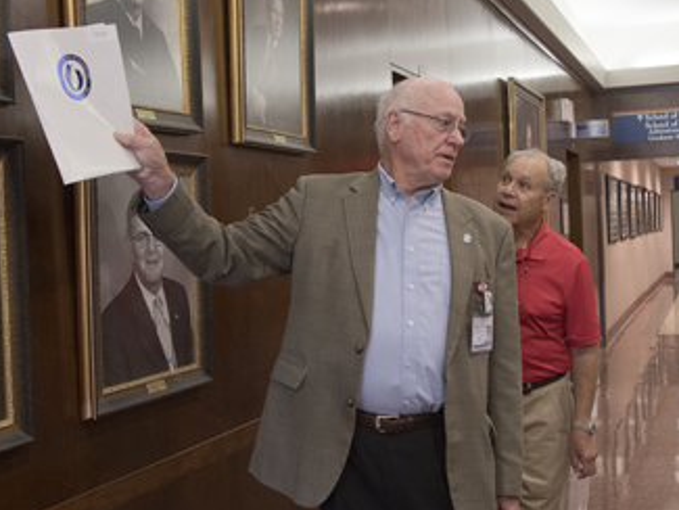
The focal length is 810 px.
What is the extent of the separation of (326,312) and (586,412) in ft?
4.51

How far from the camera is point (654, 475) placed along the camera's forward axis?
4.91m

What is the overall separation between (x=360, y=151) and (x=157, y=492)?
1877 mm

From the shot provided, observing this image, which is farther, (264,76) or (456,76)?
(456,76)

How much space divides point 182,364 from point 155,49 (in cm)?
93

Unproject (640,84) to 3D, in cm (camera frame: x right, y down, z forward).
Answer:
(387, -219, 1013)

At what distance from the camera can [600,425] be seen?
6.20 meters

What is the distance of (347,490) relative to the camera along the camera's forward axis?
1.95 meters

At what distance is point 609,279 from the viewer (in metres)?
11.0

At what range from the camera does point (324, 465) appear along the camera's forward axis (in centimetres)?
190

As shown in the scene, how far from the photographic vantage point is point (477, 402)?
1.94 m

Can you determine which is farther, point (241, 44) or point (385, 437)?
point (241, 44)

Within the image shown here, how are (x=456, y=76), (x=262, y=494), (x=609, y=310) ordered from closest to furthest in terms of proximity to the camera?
(x=262, y=494), (x=456, y=76), (x=609, y=310)

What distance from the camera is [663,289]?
62.0ft

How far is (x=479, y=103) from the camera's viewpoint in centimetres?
555

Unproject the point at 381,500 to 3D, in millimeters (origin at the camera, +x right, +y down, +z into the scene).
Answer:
(103, 587, 1949)

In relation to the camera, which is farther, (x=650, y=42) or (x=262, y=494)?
(x=650, y=42)

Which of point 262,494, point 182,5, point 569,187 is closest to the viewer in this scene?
point 182,5

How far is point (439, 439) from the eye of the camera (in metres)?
1.96

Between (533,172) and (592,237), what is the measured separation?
24.8 ft

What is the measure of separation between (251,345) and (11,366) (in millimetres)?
1089

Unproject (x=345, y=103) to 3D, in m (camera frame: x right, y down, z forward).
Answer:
(0.03, -0.67, 3.62)

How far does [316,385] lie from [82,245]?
70 centimetres
